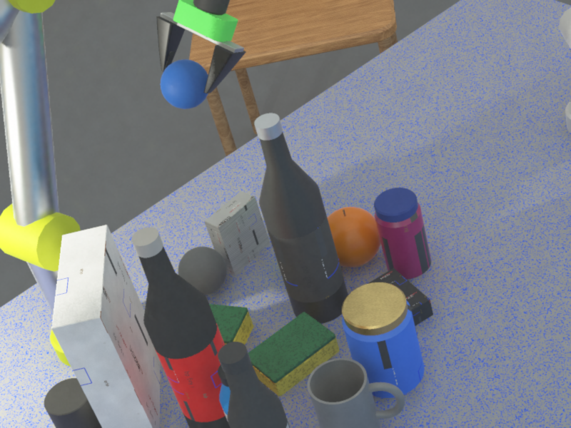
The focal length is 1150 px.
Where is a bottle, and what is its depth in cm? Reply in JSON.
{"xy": [182, 334], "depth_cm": 125.8}
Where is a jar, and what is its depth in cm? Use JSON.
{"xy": [402, 232], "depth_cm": 145.4}
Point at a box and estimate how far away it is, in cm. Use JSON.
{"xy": [105, 332], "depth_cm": 127.3}
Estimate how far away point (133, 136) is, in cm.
308.4
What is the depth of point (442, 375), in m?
1.372
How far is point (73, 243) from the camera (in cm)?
137.3
